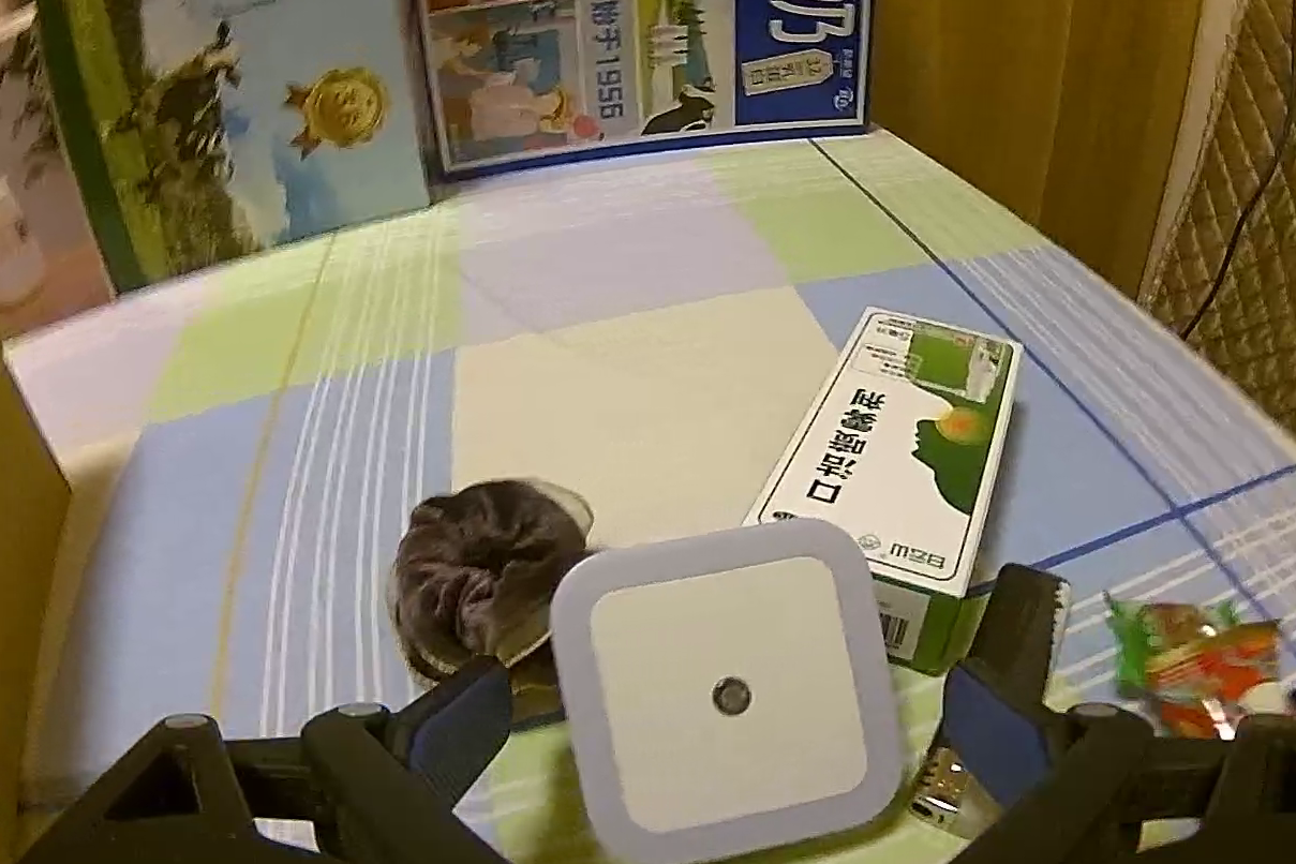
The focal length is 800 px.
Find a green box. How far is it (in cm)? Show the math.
Location: (896, 465)
Edge pixels: (778, 460), (991, 512)
Size in the image = √((991 − 778)² + (512 − 460)²) = 219 px
Real size ≈ 5.7 cm
Distance = focal length × real size / size in the image = 800 × 5.7 / 219 = 20.8 cm
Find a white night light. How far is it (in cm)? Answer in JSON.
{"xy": [730, 701], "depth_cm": 15.0}
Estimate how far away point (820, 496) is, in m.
0.20
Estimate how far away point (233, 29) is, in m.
0.30
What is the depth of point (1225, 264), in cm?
64.5
